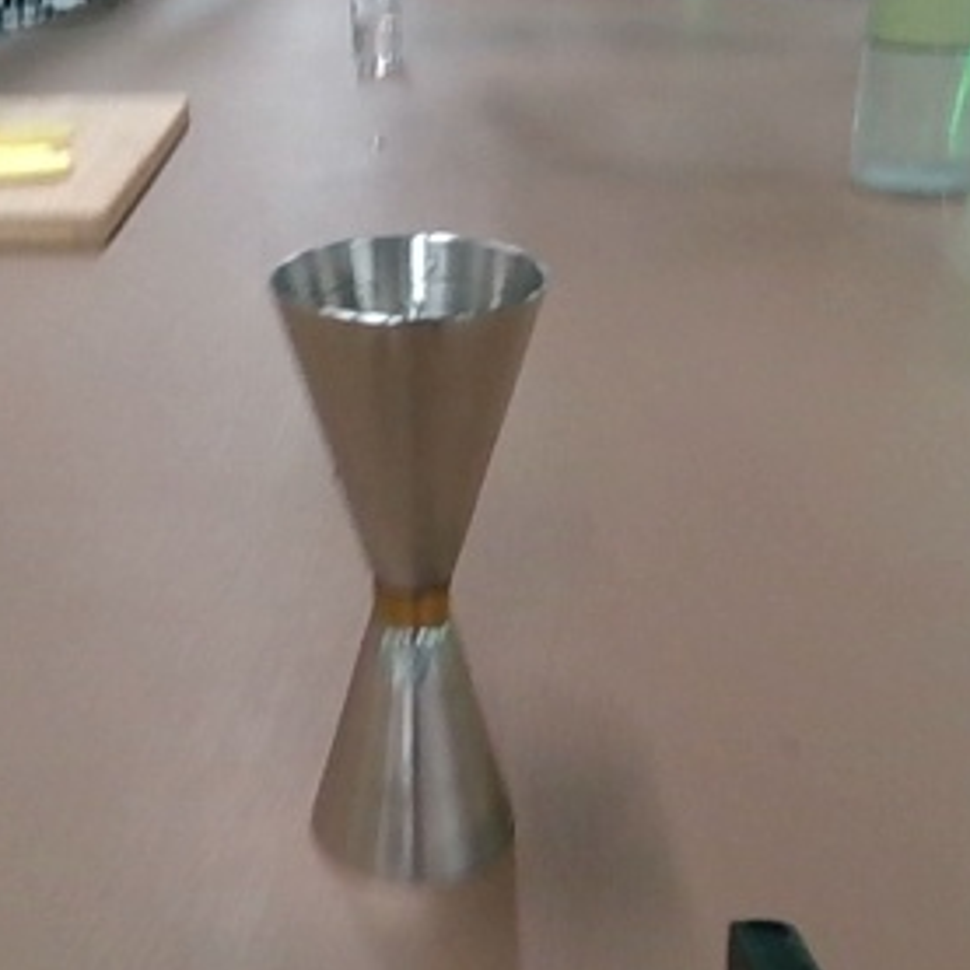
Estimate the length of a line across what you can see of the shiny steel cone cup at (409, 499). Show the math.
True size ≈ 12.4 cm
Endpoints: (409, 236), (409, 880)
Size in pixels = 880 - 236 = 644 px
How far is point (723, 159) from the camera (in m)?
0.86
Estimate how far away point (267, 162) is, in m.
0.85
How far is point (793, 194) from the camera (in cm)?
77.3
